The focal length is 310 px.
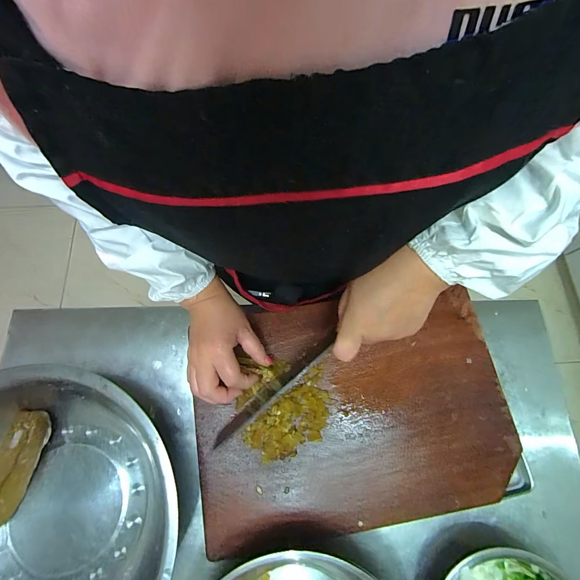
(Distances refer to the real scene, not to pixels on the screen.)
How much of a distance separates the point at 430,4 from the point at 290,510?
0.438 m

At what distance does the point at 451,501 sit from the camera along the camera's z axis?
1.195ft

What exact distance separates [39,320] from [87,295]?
909 mm

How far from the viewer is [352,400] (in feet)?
1.303

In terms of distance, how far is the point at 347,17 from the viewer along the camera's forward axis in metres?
0.104

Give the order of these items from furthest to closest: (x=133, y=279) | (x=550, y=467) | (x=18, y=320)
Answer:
(x=133, y=279) > (x=18, y=320) > (x=550, y=467)

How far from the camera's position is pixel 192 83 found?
0.116 m

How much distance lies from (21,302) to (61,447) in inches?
55.03

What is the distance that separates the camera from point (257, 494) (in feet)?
1.191

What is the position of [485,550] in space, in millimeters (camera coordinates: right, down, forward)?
(212, 283, 332)

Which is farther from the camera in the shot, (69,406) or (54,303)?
(54,303)

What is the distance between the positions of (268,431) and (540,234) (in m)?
0.335

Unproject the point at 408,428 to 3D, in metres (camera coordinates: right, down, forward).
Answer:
(0.150, 0.176, 0.388)

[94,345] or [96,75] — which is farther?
[94,345]

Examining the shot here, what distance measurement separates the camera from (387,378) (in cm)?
40.4

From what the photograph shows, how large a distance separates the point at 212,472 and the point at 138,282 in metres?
1.080

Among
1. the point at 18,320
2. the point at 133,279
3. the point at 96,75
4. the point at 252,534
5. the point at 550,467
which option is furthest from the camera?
the point at 133,279

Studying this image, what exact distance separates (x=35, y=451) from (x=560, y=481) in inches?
26.34

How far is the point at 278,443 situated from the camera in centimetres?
37.4

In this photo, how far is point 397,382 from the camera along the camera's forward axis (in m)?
0.403

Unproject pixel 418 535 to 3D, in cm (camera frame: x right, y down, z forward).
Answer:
(15.6, 29.8, 37.2)

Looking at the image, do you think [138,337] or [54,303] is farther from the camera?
[54,303]

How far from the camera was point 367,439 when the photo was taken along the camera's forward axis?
1.256 feet
